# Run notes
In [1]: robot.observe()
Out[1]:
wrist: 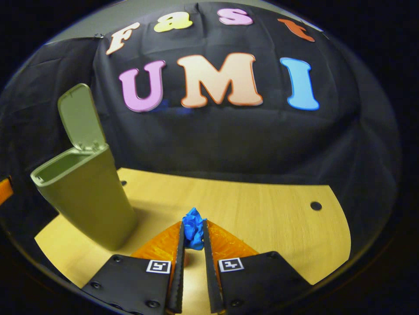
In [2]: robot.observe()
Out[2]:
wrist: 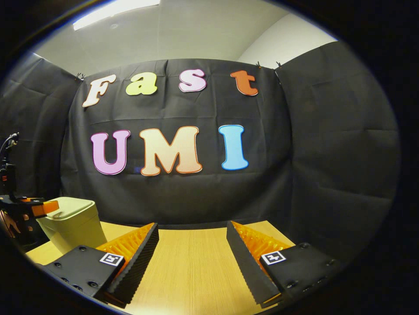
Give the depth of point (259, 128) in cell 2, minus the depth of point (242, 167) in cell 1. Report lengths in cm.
17.4 cm
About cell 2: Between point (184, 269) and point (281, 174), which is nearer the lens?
point (184, 269)
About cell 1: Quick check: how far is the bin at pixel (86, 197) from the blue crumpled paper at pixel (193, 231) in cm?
21.6 cm
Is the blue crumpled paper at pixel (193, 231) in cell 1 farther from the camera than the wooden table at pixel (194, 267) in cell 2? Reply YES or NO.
NO
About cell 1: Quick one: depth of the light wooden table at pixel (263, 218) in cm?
39.6 cm
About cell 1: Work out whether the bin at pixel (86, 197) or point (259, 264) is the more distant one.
the bin at pixel (86, 197)
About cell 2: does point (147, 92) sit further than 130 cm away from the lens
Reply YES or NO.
NO
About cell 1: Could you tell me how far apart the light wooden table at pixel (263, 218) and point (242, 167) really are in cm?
38.3 cm
